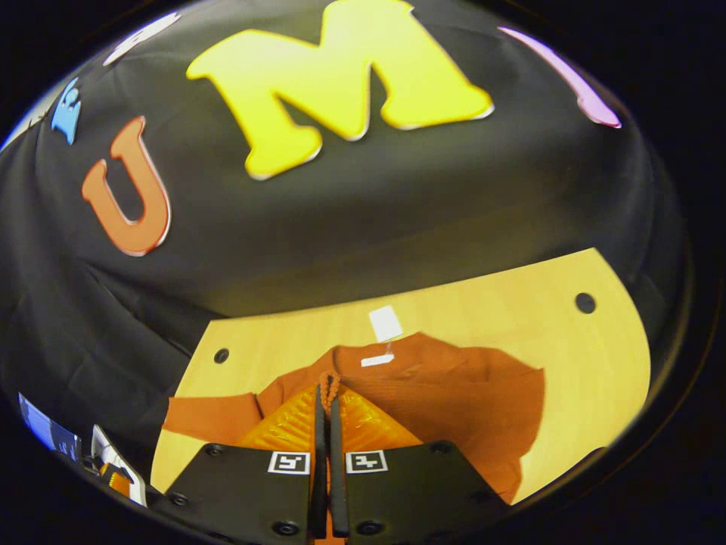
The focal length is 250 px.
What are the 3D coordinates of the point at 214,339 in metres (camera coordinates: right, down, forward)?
(-0.430, 0.225, 0.590)

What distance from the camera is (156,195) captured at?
312 mm

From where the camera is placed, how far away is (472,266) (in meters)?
0.475

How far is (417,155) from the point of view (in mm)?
305

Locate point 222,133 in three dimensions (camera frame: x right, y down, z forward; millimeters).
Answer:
(-200, -243, 263)

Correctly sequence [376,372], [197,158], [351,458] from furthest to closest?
1. [376,372]
2. [197,158]
3. [351,458]

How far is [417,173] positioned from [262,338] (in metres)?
0.530

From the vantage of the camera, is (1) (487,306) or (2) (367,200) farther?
(1) (487,306)

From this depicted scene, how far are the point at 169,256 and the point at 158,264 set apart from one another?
52mm

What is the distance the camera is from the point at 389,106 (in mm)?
252

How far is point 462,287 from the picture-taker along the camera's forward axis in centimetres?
49.8

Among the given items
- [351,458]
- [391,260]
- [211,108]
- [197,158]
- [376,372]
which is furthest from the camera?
[391,260]

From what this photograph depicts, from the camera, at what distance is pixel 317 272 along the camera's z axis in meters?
0.472

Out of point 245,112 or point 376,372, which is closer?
point 245,112

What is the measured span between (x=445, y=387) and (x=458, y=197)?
0.336m

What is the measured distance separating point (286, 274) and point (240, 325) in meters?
0.285

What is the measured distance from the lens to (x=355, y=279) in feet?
1.618

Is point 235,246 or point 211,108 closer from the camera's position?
point 211,108

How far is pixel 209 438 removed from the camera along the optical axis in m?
0.319

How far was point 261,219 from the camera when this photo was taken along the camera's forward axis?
0.374 metres

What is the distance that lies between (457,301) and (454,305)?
0.039ft

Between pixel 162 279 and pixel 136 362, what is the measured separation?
0.481 metres

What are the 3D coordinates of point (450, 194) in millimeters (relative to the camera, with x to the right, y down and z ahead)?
(142, -139, 350)
